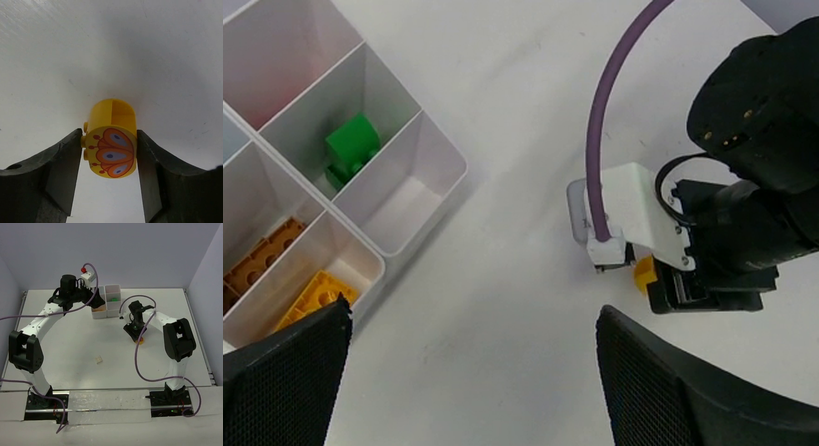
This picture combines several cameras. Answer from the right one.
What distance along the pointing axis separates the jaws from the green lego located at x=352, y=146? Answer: 18.6 cm.
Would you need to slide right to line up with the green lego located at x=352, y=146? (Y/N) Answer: N.
